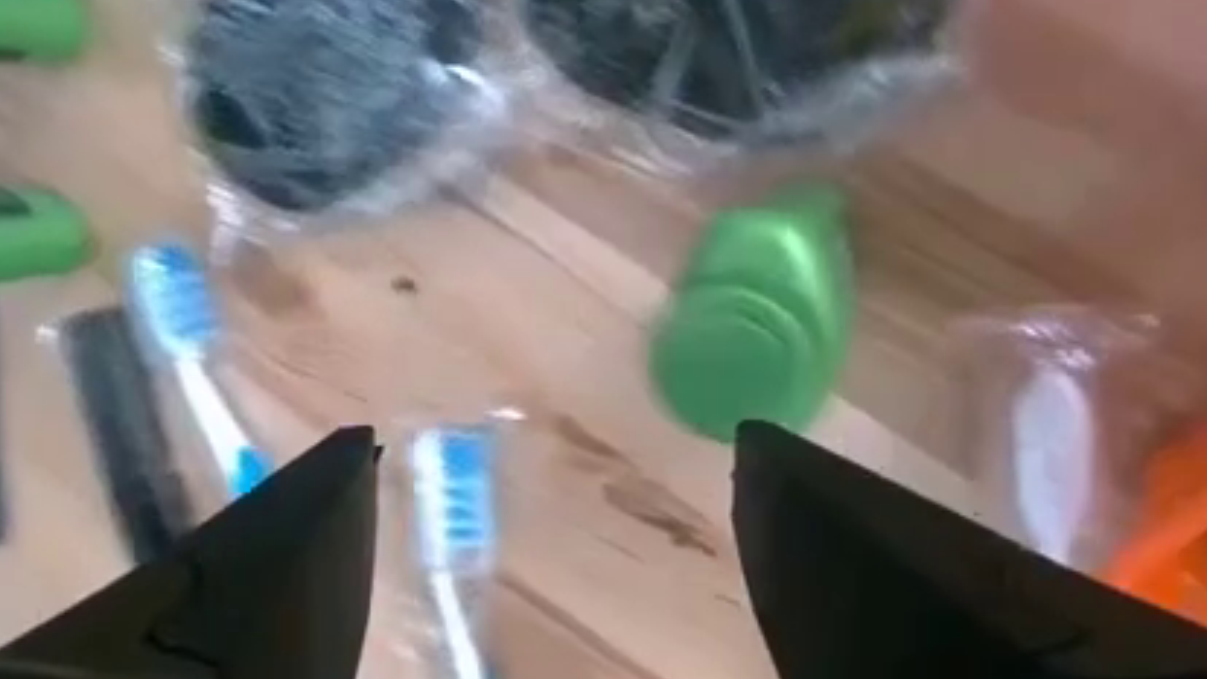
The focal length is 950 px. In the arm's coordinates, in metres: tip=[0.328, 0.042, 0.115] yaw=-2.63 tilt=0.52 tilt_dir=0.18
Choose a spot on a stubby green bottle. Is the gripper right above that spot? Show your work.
Stubby green bottle: at (753, 324)
Spot straight below the gripper: (643, 398)
Gap right in the image ≈ 0.014 m
Gap up in the image ≈ 0.012 m
Image right, in the arm's axes = (cos(yaw), sin(yaw)) = (cos(-2.63), sin(-2.63)) = (-0.872, -0.490)
Image up, in the arm's axes = (-sin(yaw), cos(yaw)) = (0.490, -0.872)
Move = gap right × image right + gap up × image up = 0.014 × (-0.872, -0.490) + 0.012 × (0.490, -0.872) = (-0.006, -0.017) m
Target = tip + move = (0.328, 0.042) + (-0.006, -0.017) = (0.322, 0.025) m
Distance to move = √((-0.006)² + (-0.017)²) = 0.018 m
Lined up (within 0.02 m)? 0.018 < 0.02, so yes
